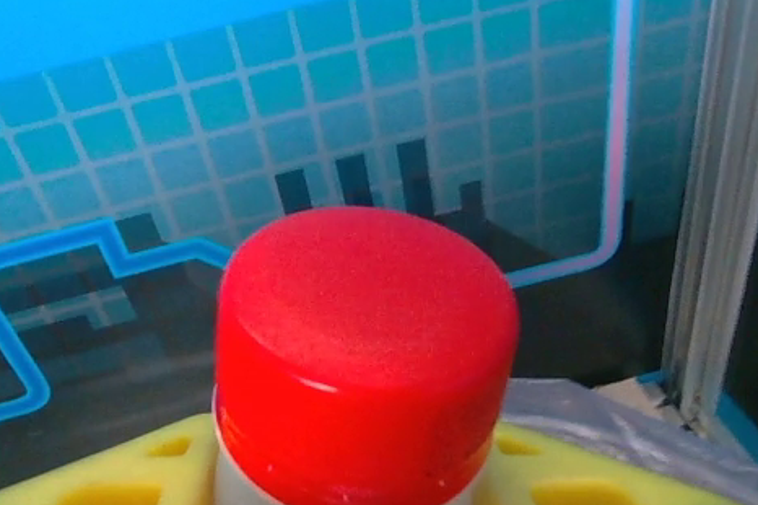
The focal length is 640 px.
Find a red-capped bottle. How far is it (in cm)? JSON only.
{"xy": [368, 338], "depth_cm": 5.9}
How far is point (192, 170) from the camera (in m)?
0.424
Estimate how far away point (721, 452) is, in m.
0.222
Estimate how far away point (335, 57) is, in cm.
39.8
